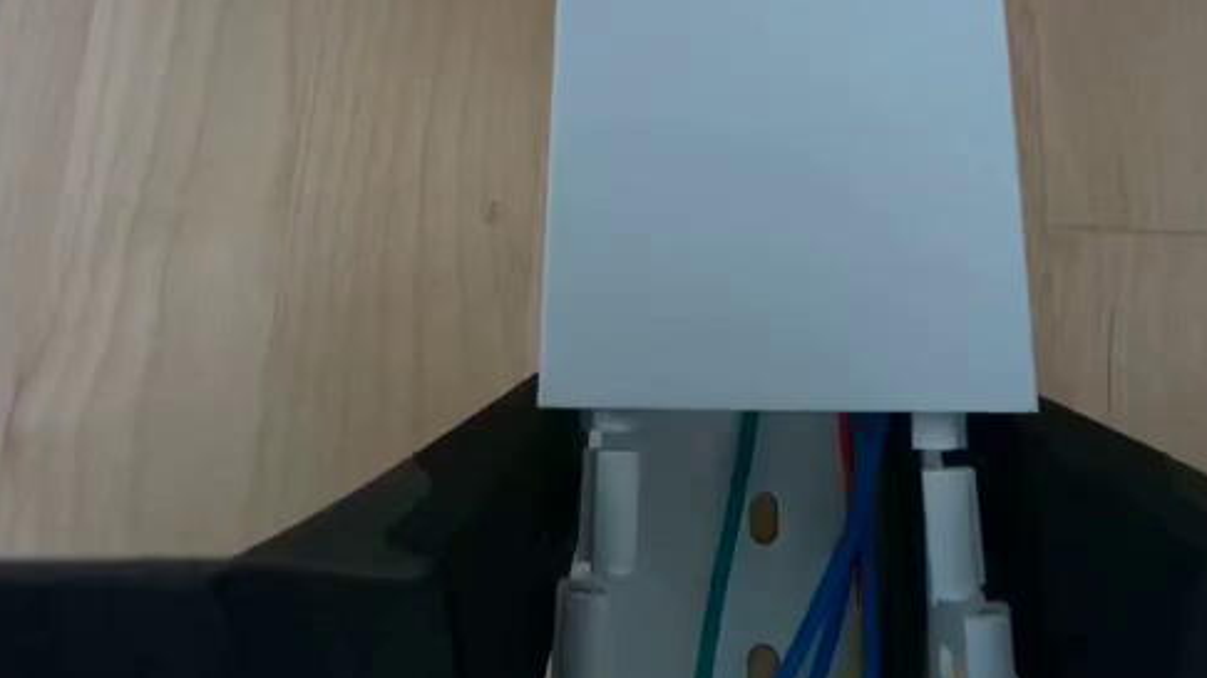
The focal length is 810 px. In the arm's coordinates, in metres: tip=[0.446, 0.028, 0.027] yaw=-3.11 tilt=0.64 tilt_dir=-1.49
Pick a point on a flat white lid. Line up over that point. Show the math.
Flat white lid: pixel (763, 93)
Where the gripper would land: (771, 392)
Offset right in the image ≈ -0.001 m
Offset up in the image ≈ 0.027 m
Image right, in the arm's axes = (cos(yaw), sin(yaw)) = (cos(-3.11), sin(-3.11)) = (-1.000, -0.032)
Image up, in the arm's axes = (-sin(yaw), cos(yaw)) = (0.032, -1.000)
Move = offset right × image right + offset up × image up = -0.001 × (-1.000, -0.032) + 0.027 × (0.032, -1.000) = (0.002, -0.027) m
New position = tip + move = (0.446, 0.028) + (0.002, -0.027) = (0.448, 0.001) m
Length of the move = √(0.002² + (-0.027)²) = 0.027 m
Lined up already (within 0.02 m)? 0.027 ≥ 0.02, so no
